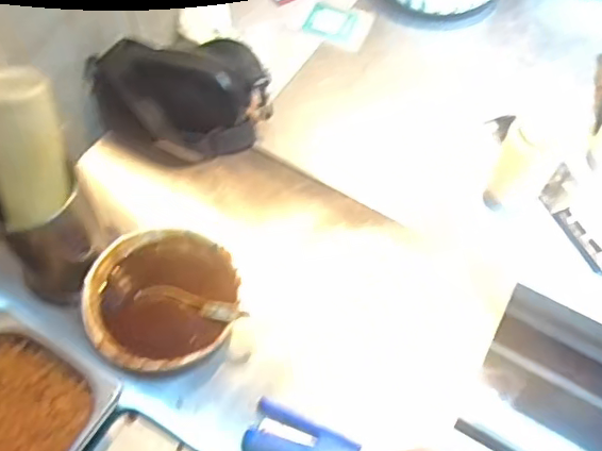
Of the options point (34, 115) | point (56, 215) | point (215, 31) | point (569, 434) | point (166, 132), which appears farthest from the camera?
point (569, 434)

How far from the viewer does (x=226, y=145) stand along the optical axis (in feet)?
2.838

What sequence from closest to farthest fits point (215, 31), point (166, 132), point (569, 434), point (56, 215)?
point (56, 215) → point (166, 132) → point (215, 31) → point (569, 434)

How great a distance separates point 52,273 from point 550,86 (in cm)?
76.4

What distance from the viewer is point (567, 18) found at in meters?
1.023

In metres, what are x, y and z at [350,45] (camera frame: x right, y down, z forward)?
(0.079, -0.287, 0.976)

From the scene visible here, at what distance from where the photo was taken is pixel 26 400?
2.041 feet

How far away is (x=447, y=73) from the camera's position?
0.982 metres

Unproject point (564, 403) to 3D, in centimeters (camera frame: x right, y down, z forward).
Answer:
(52.5, 35.5, 122.3)

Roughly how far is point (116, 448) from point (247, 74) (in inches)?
19.41

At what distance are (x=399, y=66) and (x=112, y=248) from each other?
1.760 feet

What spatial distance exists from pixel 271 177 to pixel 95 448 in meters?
0.411

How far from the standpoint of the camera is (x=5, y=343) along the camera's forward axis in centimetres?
63.3

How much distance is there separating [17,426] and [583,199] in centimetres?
83.9

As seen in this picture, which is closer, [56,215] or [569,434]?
[56,215]

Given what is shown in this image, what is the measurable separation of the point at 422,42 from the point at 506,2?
6.85 inches

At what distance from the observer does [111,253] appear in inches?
28.32

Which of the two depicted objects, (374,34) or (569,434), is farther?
(569,434)

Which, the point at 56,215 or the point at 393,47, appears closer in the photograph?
the point at 56,215

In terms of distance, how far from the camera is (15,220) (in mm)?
651

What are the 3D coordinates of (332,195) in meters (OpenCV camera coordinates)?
(0.044, -0.042, 0.852)

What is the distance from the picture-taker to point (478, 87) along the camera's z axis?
38.73 inches

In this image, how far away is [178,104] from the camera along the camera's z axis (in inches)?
32.27
